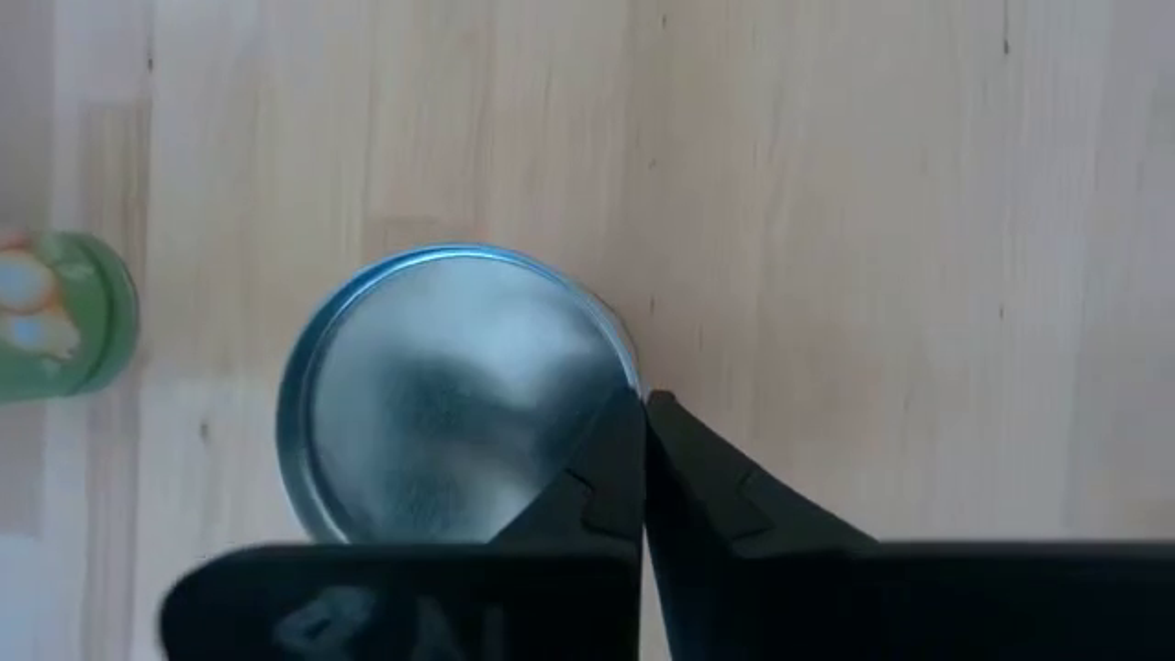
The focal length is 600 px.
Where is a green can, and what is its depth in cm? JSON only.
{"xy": [67, 287], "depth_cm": 21.5}
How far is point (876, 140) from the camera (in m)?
0.173
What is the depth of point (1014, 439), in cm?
17.1
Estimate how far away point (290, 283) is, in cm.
20.8
